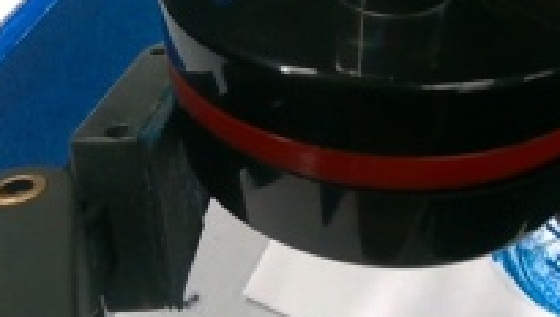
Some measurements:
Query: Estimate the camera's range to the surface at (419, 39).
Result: approximately 2.6 inches
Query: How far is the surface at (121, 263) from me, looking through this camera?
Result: approximately 3.2 inches
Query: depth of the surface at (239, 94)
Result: approximately 2.7 inches
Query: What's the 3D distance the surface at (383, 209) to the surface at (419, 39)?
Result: approximately 0.8 inches
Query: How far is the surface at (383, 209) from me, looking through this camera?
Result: approximately 2.7 inches
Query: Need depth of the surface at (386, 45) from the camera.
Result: approximately 2.6 inches
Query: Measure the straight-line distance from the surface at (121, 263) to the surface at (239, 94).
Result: approximately 1.2 inches
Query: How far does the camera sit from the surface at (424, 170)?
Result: approximately 2.6 inches
